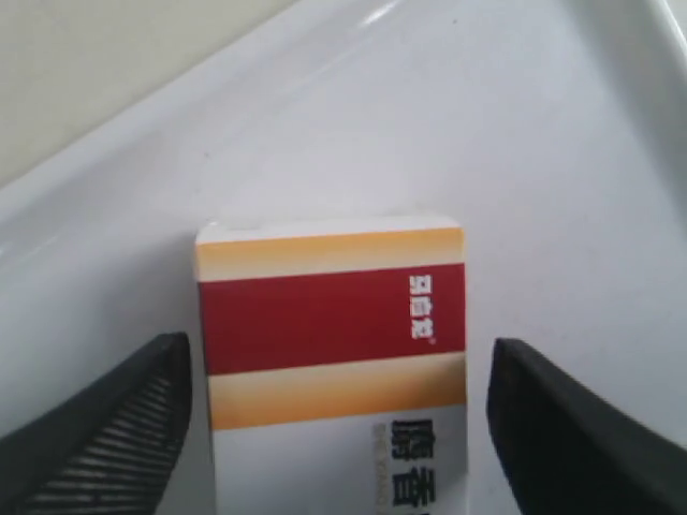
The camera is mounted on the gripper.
Is the box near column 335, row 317 within a radius of 1 in around the gripper fingertips?
Answer:
Yep
